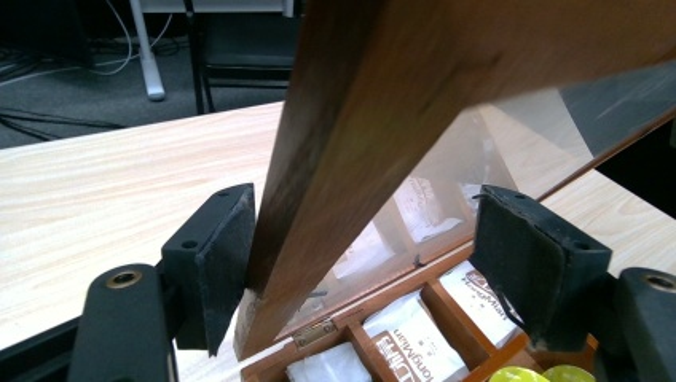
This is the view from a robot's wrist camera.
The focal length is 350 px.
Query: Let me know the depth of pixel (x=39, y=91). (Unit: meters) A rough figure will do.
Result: 1.40 meters
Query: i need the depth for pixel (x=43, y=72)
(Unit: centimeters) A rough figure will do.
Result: 150 centimeters
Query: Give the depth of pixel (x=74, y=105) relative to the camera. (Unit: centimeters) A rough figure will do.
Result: 137 centimeters
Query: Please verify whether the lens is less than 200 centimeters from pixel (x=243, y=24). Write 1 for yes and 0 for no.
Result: 1
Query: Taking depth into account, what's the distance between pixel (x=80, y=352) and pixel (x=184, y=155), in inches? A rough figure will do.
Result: 13 inches
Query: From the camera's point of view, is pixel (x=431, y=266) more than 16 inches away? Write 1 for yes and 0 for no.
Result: 0
